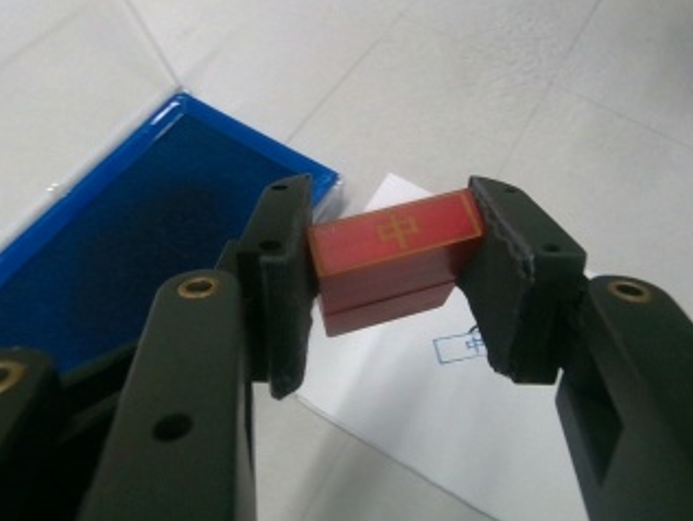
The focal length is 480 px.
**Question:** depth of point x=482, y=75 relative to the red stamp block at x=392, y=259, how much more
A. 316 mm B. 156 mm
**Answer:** B. 156 mm

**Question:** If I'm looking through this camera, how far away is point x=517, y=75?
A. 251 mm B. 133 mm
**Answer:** A. 251 mm

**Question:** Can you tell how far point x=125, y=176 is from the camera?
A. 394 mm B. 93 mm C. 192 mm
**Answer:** C. 192 mm

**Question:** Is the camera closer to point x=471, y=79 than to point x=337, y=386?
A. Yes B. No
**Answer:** B. No

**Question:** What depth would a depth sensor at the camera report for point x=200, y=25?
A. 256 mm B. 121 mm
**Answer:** A. 256 mm

